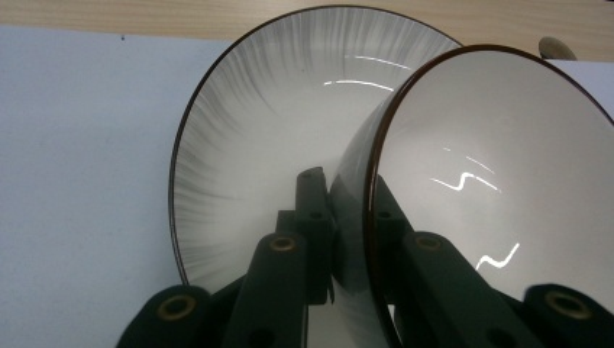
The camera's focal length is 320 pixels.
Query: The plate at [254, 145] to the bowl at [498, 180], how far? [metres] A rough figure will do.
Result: ~0.10 metres
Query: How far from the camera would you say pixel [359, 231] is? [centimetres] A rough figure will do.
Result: ~7 centimetres
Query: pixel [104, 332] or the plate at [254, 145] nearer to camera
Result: pixel [104, 332]
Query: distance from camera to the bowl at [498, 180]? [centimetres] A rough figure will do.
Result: ~12 centimetres
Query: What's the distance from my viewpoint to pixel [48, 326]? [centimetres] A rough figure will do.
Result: ~10 centimetres
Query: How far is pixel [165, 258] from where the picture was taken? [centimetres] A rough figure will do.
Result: ~12 centimetres
